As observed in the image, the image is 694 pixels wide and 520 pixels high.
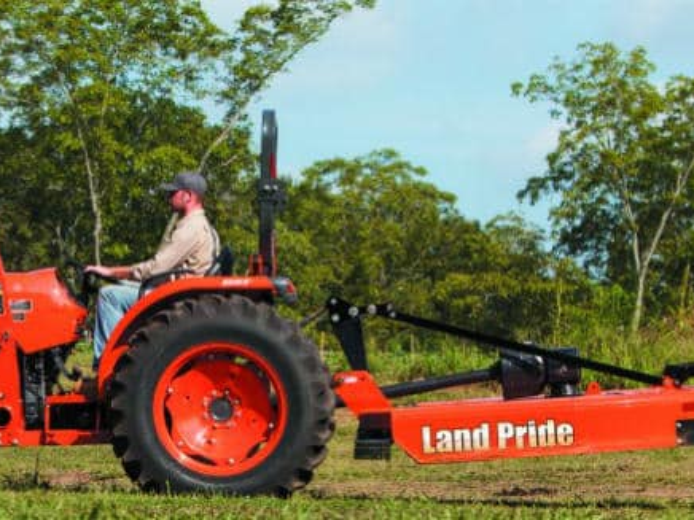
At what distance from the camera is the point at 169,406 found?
9697 mm

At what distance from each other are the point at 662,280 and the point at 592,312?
22240 mm

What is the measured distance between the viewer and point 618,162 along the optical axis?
41472 millimetres

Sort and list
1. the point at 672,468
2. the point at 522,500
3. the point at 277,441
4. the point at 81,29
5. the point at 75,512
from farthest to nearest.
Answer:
the point at 81,29, the point at 672,468, the point at 522,500, the point at 277,441, the point at 75,512

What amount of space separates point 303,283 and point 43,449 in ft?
96.1

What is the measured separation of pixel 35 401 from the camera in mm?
10230

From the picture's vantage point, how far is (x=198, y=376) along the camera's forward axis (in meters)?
9.71

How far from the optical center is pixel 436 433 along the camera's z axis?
10.0 meters

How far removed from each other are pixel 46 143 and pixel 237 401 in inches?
1118

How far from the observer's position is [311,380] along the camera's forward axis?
9487 mm

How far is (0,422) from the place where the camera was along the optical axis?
33.6 ft

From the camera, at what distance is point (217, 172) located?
39313 millimetres

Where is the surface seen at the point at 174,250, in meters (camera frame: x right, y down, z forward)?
(-1.02, -0.06, 10.02)

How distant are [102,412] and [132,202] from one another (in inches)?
1102

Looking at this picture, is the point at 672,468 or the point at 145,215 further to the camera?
the point at 145,215

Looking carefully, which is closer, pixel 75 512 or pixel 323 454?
pixel 75 512

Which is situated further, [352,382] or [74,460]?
[74,460]

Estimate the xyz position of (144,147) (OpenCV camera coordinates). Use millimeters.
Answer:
(-4527, -2532, 37763)

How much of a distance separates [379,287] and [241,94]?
88.8ft

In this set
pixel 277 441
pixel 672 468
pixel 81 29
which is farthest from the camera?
pixel 81 29

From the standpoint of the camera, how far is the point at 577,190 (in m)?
43.4

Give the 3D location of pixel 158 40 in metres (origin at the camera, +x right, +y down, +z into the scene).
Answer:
(-4.20, -4.91, 37.70)

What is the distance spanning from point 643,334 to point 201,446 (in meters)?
14.8
